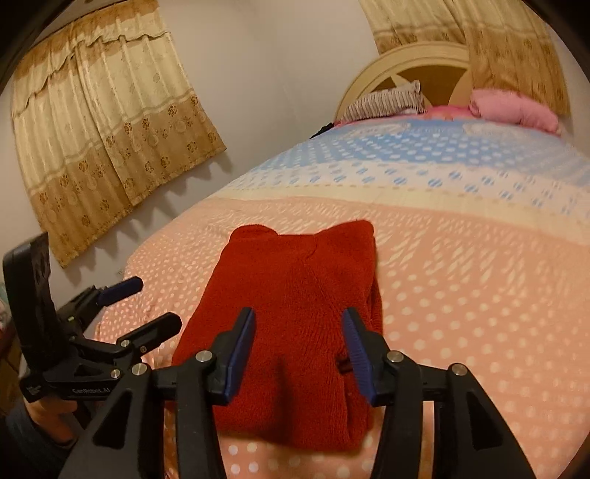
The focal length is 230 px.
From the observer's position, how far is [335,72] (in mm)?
1515

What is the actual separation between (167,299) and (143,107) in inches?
61.31

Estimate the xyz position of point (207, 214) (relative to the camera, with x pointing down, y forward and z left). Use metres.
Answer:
(-0.102, 0.553, 0.234)

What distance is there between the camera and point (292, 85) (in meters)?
1.871

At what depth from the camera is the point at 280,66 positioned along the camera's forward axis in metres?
1.750

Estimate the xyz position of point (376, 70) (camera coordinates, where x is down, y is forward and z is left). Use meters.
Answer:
(-1.447, 1.275, -0.623)

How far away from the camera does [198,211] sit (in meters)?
0.602

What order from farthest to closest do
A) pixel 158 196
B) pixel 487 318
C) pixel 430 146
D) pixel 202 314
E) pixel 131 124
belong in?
pixel 158 196 > pixel 131 124 > pixel 430 146 > pixel 202 314 > pixel 487 318

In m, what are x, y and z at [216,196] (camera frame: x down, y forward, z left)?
(-0.173, 0.650, 0.249)

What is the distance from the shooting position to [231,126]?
1.655 meters

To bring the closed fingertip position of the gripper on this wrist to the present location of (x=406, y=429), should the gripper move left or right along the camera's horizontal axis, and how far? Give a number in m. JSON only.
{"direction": "right", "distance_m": 0.028}

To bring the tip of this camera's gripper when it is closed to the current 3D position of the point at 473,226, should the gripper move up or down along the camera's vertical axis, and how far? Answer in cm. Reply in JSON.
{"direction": "up", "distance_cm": 7.4}

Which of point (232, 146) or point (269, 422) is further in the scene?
point (232, 146)

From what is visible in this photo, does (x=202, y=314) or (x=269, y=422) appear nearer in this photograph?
(x=269, y=422)

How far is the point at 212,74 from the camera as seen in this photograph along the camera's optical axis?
53.07 inches

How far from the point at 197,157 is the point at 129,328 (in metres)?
1.550

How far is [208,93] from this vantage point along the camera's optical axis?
4.595 ft

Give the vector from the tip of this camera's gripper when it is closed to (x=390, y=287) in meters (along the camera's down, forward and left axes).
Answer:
(-0.001, 0.088, -0.095)

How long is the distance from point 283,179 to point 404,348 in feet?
1.679

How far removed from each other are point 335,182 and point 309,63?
2.001 metres

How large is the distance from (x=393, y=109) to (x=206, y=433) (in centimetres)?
164.5

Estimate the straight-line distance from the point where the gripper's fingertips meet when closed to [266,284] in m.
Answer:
0.089

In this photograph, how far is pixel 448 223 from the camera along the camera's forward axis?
0.873ft

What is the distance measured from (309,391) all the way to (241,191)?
1.913ft

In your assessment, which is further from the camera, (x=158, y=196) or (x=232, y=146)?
(x=232, y=146)

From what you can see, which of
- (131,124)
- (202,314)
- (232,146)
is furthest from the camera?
(232,146)

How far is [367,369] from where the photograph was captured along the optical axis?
70 millimetres
